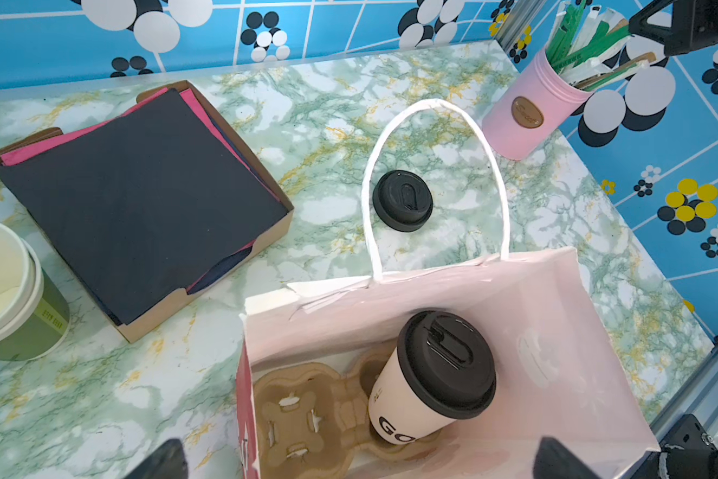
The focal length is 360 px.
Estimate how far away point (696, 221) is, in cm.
62.2
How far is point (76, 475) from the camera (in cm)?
28.8
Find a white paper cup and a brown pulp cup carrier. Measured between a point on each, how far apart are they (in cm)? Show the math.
White paper cup: at (435, 383), depth ~ 26.5 cm
Brown pulp cup carrier: at (312, 403), depth ~ 33.2 cm
Offset in the image plane ~ 10.5 cm
Depth offset = 33.2 - 26.5 = 6.7 cm
Distance = sqrt(offset in the image plane**2 + depth offset**2) = sqrt(10.5**2 + 6.7**2) = 12.5 cm
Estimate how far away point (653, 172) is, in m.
0.650
